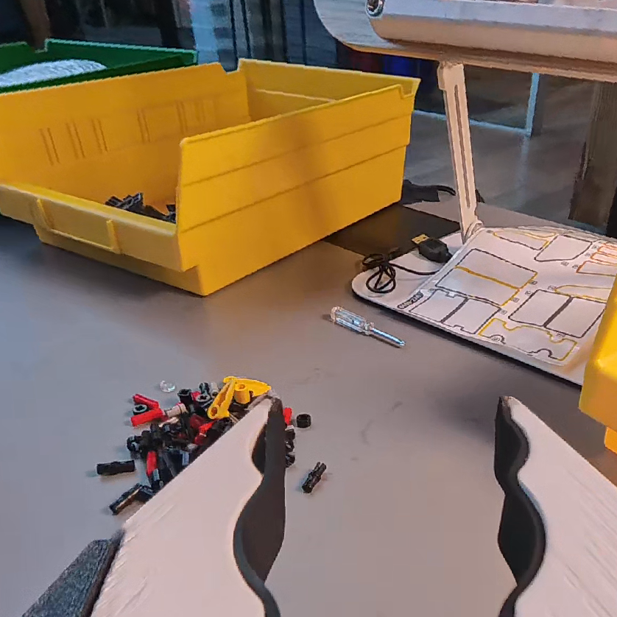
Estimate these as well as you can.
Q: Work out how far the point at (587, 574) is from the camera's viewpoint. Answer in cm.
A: 7.3 cm
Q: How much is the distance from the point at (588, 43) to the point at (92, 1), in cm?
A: 608.8 cm
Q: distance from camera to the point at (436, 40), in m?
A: 0.365 m
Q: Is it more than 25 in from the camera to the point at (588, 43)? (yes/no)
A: no
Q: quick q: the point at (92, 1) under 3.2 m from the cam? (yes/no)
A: no
